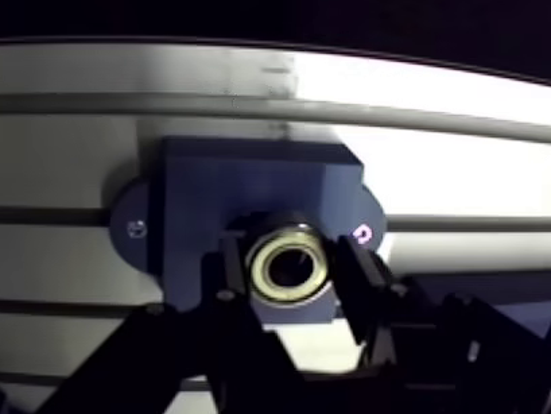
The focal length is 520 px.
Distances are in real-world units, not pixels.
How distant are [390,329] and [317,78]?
0.115 meters

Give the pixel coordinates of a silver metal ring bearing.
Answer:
(288, 264)

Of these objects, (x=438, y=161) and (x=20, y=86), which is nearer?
(x=20, y=86)

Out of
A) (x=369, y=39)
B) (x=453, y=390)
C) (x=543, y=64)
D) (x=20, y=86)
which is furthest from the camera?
(x=543, y=64)

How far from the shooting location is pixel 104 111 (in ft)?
0.640

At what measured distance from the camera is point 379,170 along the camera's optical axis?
0.225 metres

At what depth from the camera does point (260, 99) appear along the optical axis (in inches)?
8.07

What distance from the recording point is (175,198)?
18.6 centimetres

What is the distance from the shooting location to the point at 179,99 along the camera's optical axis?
199mm

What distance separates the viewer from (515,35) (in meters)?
0.218

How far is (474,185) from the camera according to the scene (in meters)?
0.238

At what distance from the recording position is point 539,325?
11.31 inches

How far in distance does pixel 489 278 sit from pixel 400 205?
7.2 centimetres

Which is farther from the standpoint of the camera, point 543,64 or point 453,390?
point 543,64

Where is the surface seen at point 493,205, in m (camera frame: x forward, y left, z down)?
(0.245, -0.111, -0.001)

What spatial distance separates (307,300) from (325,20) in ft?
0.358

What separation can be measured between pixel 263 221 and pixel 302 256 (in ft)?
0.061

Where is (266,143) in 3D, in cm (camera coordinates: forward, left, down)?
(20.2, 0.4, -2.5)
